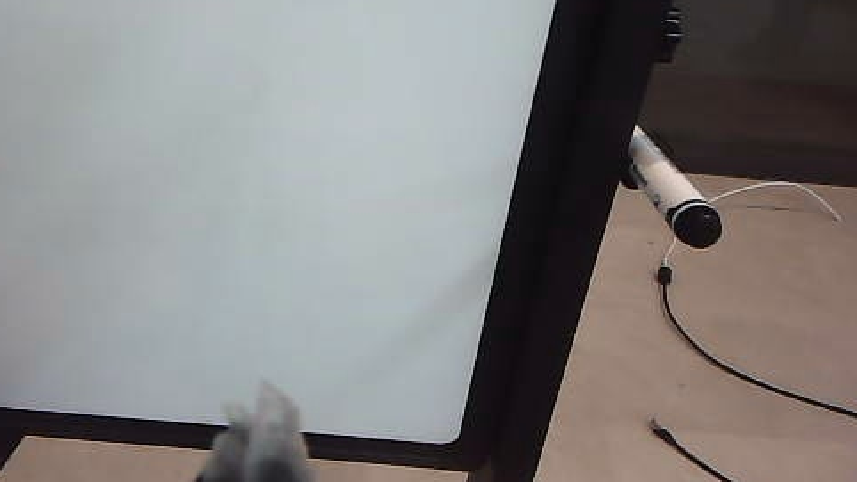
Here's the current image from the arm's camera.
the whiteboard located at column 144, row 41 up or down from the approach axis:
down
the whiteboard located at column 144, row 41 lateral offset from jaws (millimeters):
66 left
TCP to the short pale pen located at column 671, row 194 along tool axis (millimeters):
165
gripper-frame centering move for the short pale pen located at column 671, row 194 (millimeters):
122 right and 84 down
